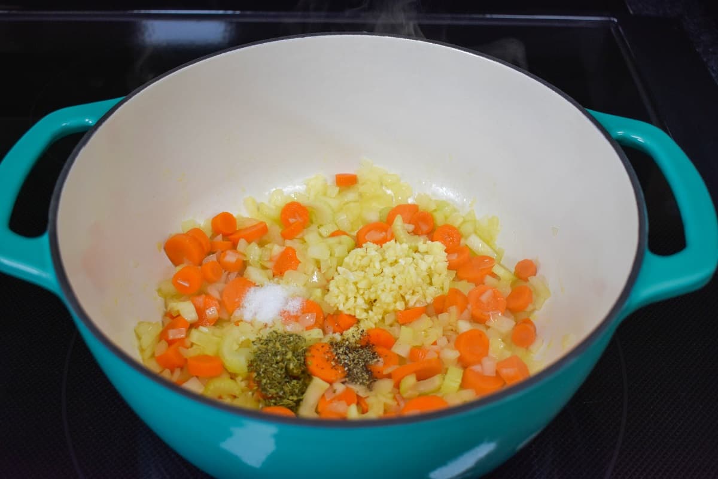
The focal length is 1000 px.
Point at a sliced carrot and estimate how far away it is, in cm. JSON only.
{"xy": [417, 370], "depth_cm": 47.1}
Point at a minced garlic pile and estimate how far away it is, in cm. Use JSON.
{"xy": [389, 278], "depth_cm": 50.0}
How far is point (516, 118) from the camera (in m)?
0.525
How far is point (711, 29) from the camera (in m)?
0.672
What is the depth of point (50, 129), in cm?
46.8
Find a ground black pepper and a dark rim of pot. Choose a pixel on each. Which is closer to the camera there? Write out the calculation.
Ground black pepper: at (355, 357), depth ≈ 47.4 cm
Dark rim of pot: at (349, 424), depth ≈ 36.1 cm
Compare the depths: 36.1 < 47.4
Answer: dark rim of pot
